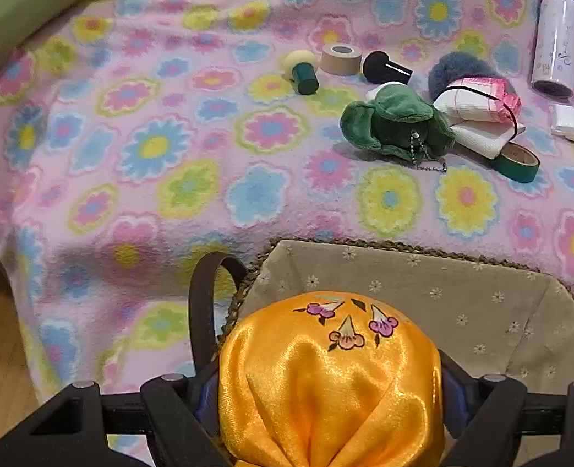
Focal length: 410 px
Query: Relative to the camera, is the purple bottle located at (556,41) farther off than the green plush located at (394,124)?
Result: Yes
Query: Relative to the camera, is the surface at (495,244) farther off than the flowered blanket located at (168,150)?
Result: No
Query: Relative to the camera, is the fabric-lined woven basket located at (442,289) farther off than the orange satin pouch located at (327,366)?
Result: Yes
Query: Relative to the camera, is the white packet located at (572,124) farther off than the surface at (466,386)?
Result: Yes
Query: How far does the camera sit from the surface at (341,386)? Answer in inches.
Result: 3.9 in
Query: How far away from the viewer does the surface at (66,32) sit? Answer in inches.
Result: 16.4 in
